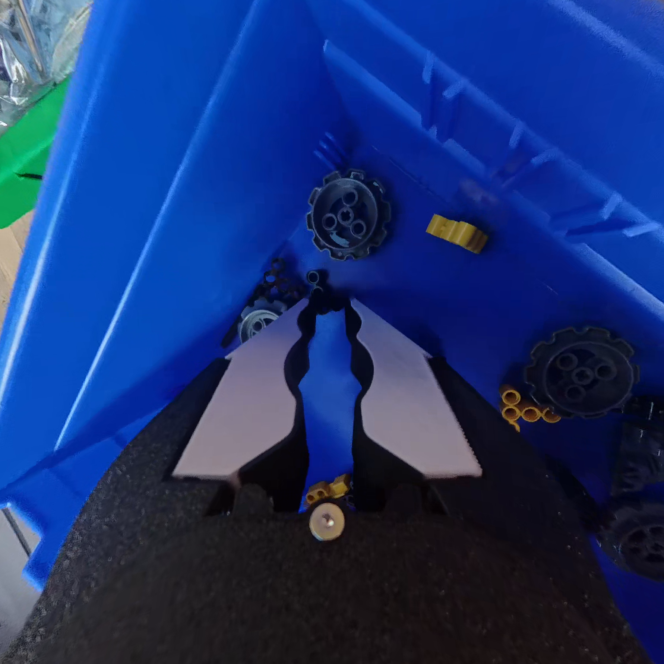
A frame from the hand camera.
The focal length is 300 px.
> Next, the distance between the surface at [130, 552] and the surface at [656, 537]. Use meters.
0.199 meters
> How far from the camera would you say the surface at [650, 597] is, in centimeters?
14.6 centimeters
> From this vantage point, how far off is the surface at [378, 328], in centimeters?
11.1 centimeters
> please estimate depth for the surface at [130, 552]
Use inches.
2.0 inches
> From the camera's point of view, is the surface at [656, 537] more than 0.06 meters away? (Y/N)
Y
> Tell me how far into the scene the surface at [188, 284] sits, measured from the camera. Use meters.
0.121 meters
